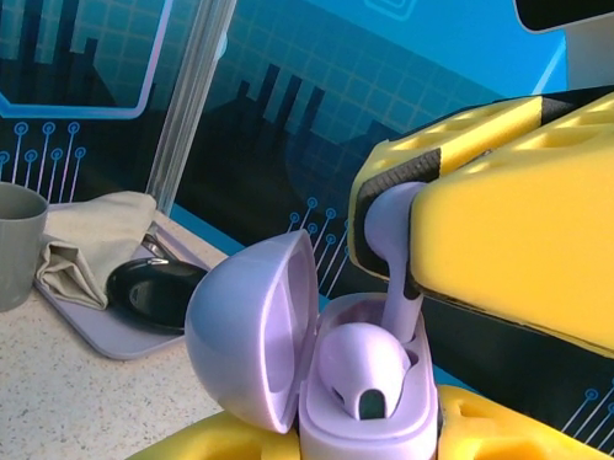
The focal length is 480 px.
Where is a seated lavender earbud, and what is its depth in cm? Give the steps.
Location: (362, 370)
Edge pixels: (318, 371), (406, 371)
Apparent size = 406 − 318 = 88 px
Actual size ≈ 1.3 cm
Distance from the camera = focal length × actual size / apparent size = 480 × 1.3 / 88 = 7.1 cm
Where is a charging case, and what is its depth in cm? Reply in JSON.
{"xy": [370, 438], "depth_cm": 6.2}
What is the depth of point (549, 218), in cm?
6.9
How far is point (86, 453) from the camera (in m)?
0.405
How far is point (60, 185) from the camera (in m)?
0.691
